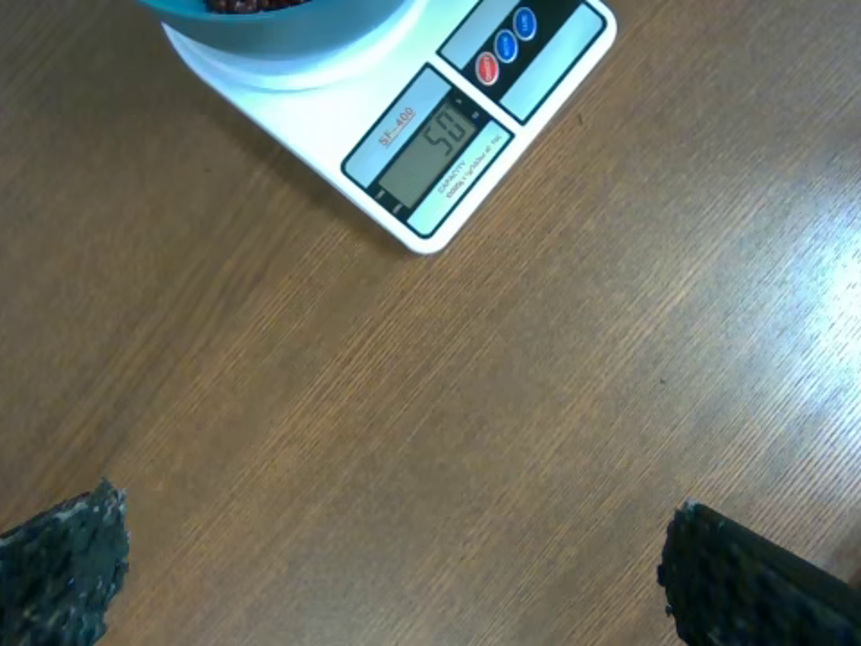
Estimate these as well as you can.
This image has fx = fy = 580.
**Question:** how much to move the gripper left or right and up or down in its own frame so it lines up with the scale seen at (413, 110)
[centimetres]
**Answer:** right by 0.4 cm, then up by 4.1 cm

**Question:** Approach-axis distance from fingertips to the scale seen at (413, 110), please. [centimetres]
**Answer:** 22.8 cm

